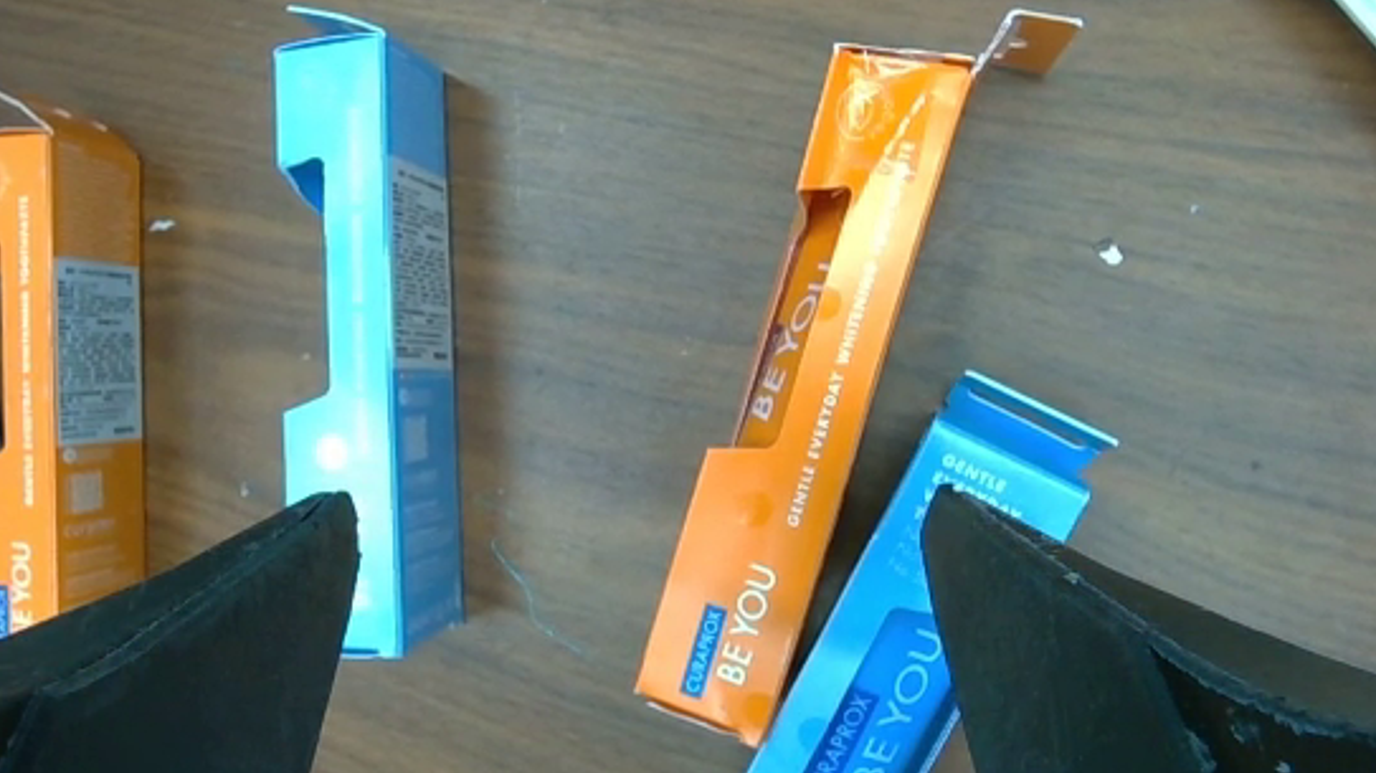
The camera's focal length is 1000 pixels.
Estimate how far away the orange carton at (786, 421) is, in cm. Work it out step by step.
Physical size ≈ 15.9 cm
Opposite edges: (660, 706), (948, 57)
Size in the image = √((948 − 660)² + (706 − 57)²) = 710 px
Distance from the camera = focal length × physical size / size in the image = 1000 × 15.9 / 710 = 22.4 cm
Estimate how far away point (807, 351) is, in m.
0.222
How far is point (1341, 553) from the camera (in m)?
0.227
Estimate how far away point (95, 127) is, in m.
0.304
